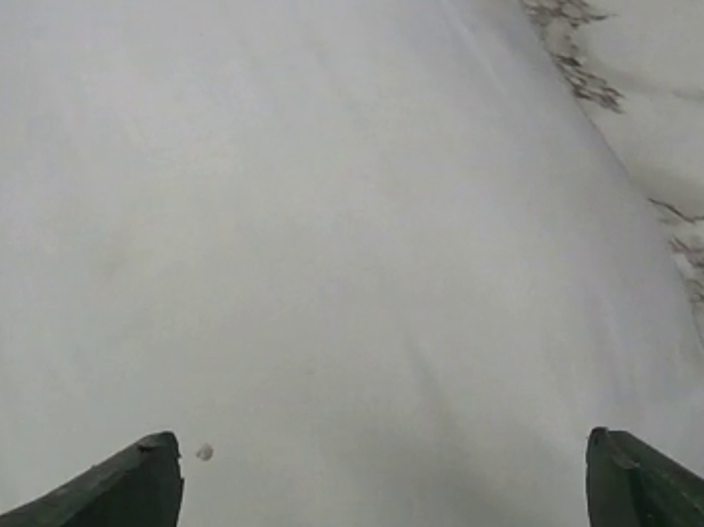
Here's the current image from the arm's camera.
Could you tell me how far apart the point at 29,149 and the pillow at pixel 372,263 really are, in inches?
4.5 in

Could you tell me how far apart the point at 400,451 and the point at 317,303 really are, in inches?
1.8 in

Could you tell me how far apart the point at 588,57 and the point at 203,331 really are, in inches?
11.6 in

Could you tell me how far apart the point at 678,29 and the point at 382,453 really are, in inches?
12.7 in

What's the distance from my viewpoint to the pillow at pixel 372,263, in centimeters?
21.6 cm

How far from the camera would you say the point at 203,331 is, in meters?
0.221 m

